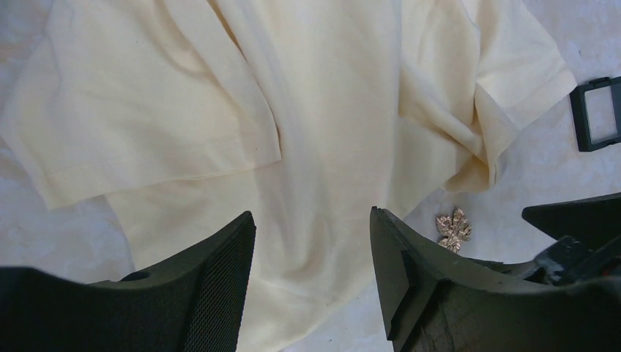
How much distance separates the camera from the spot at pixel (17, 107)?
7.7 in
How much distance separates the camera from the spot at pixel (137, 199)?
8.5 in
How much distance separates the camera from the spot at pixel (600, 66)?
13.5 in
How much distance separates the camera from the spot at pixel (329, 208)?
9.0 in
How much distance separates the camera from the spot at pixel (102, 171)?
7.9 in
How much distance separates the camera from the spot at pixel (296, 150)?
8.6 in
